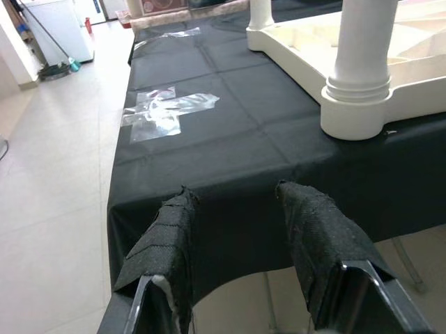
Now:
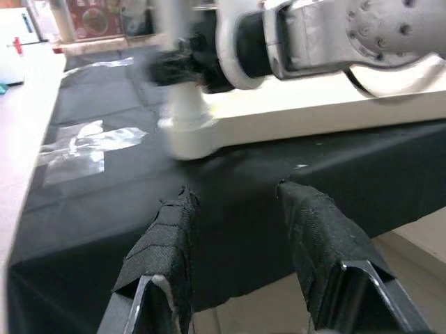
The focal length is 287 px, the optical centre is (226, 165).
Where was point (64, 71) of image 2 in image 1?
[135, 43]
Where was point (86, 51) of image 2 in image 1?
[152, 24]
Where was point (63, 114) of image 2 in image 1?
[140, 81]
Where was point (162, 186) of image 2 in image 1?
[239, 147]
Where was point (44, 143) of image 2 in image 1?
[126, 107]
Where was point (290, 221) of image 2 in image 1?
on the gripper
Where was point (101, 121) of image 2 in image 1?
[175, 87]
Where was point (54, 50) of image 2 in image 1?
[123, 25]
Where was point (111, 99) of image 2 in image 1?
[181, 67]
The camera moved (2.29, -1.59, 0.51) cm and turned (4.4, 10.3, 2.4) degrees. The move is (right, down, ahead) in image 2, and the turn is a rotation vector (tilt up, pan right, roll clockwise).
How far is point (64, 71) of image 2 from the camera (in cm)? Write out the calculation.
Same point in image 1: (135, 43)
Lens distortion: small
Corrected for the turn = (135, 43) rotated by (-4.4, -10.3, -2.4) degrees = (73, 65)
Disparity in x = 73 - 64 = 9 px, too small to triangulate
Depth ≈ 68.9 cm
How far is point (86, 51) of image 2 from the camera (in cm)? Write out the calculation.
Same point in image 1: (152, 24)
Lens distortion: small
Corrected for the turn = (152, 24) rotated by (-4.4, -10.3, -2.4) degrees = (92, 47)
Disparity in x = 92 - 86 = 6 px, too small to triangulate
Depth ≈ 111.7 cm
